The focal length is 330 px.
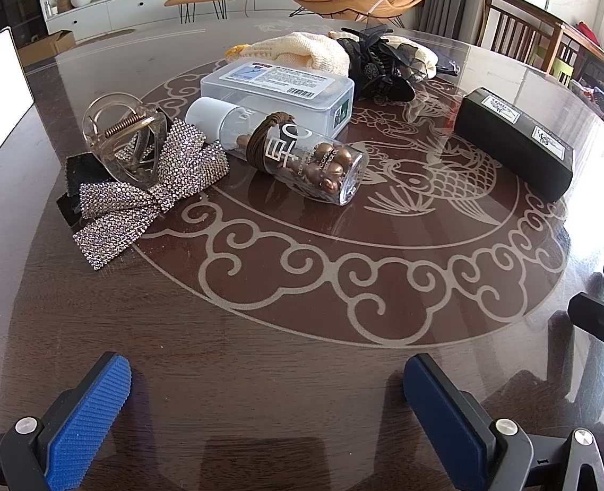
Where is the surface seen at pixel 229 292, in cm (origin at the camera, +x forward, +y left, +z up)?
(13.0, 3.0, -1.9)

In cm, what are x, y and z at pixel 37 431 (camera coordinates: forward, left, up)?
(5.1, 6.4, -4.6)

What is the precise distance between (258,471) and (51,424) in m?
0.067

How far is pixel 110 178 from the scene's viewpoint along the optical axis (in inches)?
4.88

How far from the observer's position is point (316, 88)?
183 mm

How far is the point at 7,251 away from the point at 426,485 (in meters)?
0.234

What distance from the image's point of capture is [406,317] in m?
0.131

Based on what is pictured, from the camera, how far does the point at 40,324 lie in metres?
0.109

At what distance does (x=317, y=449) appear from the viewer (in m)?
0.096

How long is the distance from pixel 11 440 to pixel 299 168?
0.153 meters

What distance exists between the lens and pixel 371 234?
0.157 metres

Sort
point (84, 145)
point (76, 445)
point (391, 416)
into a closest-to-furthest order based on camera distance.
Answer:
point (76, 445) → point (391, 416) → point (84, 145)

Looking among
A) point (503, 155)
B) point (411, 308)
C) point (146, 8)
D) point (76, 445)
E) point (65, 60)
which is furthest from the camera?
point (146, 8)

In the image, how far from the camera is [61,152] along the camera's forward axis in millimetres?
186

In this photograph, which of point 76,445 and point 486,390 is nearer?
point 76,445

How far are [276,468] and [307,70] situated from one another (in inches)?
8.77

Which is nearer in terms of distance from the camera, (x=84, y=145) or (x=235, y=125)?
(x=235, y=125)

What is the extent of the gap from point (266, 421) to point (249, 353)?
26mm

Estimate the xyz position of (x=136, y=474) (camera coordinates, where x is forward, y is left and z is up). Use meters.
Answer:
(0.081, 0.055, -0.079)

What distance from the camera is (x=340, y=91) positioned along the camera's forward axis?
0.184m

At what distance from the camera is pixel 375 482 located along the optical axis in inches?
3.50

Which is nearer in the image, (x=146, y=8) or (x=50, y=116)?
(x=50, y=116)

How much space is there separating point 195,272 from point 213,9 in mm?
2574
